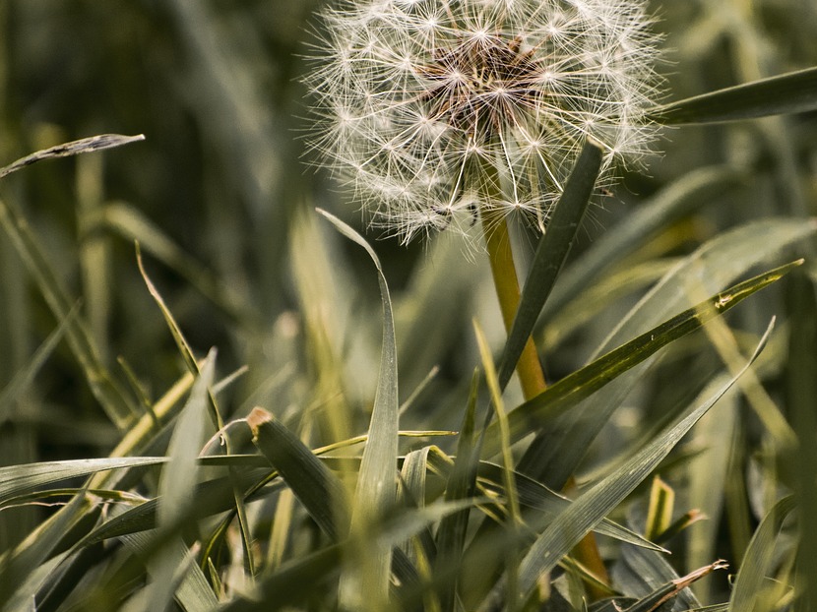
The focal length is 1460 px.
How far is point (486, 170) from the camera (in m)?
0.178
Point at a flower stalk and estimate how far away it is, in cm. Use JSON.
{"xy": [531, 356], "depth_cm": 18.9}
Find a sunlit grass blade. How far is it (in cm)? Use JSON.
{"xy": [628, 356], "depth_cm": 18.9}
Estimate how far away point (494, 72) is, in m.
0.176
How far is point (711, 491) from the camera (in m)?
0.211
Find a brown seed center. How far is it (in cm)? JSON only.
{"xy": [481, 85], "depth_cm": 17.5}
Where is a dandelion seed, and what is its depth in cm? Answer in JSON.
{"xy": [481, 76], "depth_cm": 17.6}
